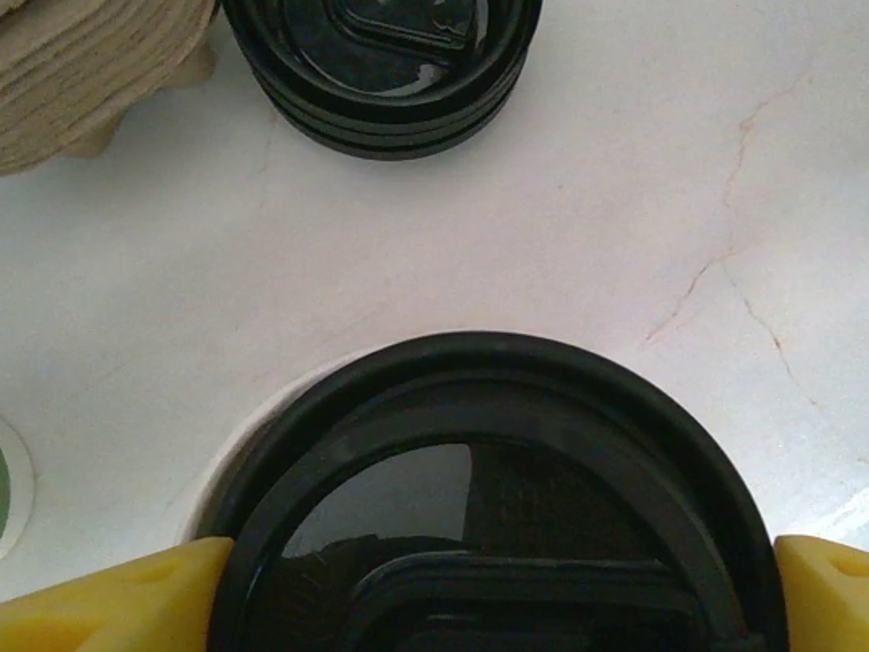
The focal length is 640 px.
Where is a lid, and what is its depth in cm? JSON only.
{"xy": [390, 55], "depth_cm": 19.0}
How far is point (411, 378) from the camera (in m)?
0.09
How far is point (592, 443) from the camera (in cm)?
7.9
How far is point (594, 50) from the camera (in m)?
0.22
